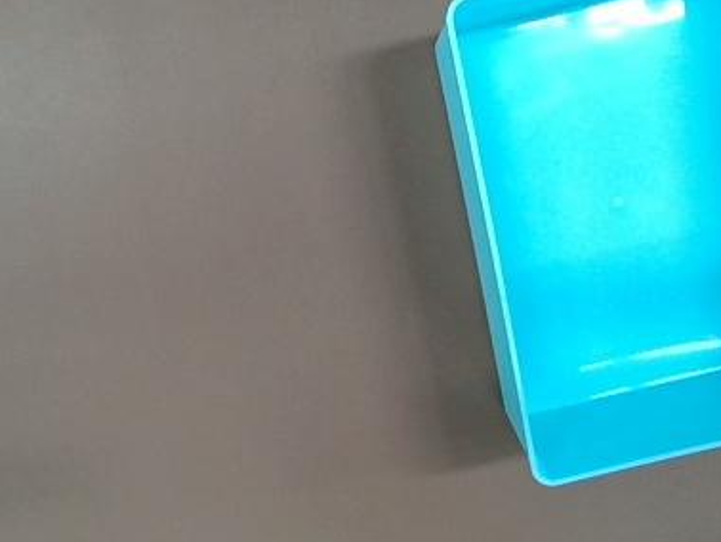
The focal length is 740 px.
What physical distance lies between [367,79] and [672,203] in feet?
0.819

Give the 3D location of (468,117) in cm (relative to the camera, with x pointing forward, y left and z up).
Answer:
(46.3, -6.5, 9.4)

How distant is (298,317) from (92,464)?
20.8 cm

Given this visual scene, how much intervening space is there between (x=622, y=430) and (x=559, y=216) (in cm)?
16.4

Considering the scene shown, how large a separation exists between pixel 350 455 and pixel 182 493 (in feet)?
0.463

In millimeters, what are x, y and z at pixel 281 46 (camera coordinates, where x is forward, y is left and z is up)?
(540, 58, 162)

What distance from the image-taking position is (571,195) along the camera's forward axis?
1.876 feet

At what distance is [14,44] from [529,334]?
17.45 inches

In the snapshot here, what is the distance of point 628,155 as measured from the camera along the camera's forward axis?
570 millimetres

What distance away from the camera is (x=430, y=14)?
545 millimetres

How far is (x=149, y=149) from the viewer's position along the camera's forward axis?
1.785 ft

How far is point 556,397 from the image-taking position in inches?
23.48

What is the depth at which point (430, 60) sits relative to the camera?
0.550 meters

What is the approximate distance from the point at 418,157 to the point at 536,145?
0.290 ft

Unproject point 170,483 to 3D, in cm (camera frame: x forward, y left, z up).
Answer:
(58.6, 15.5, -17.4)

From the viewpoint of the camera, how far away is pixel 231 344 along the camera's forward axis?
0.572 metres

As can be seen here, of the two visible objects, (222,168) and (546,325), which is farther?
(546,325)

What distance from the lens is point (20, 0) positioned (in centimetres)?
52.1

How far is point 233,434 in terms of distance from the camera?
583mm

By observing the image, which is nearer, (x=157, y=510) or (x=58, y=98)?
(x=58, y=98)
